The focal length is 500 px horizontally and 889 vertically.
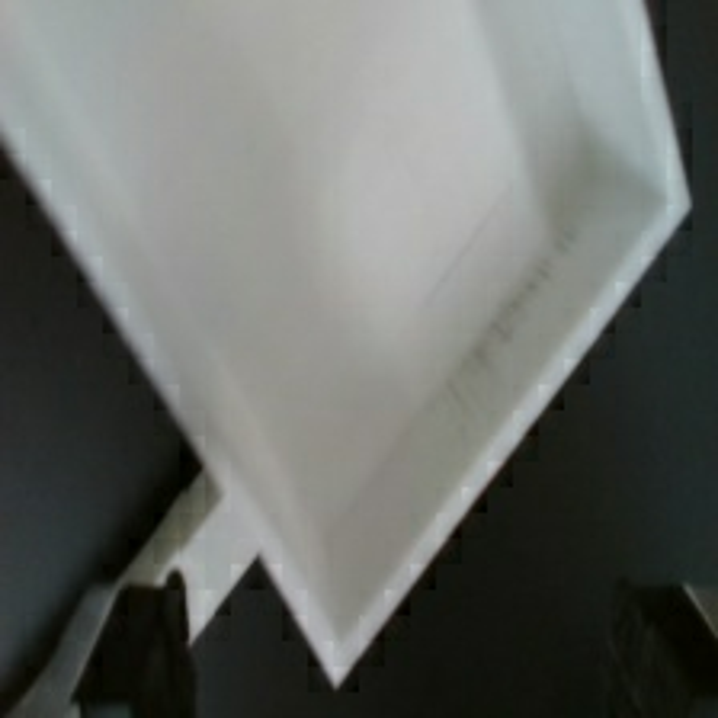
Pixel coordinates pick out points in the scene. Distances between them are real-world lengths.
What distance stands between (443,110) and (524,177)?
0.023 meters

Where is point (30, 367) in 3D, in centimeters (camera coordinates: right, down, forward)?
(-12.8, 0.3, 19.5)

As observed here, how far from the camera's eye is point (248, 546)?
0.201 m

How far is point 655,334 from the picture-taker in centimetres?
26.8

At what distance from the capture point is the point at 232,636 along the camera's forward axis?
0.237m

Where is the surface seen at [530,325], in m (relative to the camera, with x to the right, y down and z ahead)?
(0.039, -0.004, 0.119)

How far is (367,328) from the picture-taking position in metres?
0.123

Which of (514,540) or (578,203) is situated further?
(514,540)

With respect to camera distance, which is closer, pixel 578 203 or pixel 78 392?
pixel 578 203

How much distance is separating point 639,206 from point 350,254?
65 mm

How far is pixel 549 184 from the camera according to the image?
0.418ft

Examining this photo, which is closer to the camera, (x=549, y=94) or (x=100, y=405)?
(x=549, y=94)

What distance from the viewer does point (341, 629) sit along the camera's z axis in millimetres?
110

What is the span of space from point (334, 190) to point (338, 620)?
0.054 meters

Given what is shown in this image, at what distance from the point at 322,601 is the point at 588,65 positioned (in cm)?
9.1

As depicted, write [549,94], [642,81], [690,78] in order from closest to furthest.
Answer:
[642,81] → [549,94] → [690,78]

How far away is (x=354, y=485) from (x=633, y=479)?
0.710ft

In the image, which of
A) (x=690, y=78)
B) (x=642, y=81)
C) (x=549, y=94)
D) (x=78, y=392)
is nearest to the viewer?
(x=642, y=81)

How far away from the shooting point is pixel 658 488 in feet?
0.945

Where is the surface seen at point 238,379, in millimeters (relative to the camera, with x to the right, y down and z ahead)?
(-29, 3, 117)

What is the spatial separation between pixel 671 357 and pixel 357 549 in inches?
8.96

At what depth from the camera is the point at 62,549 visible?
0.211 metres

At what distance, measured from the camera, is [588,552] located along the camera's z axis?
284 millimetres
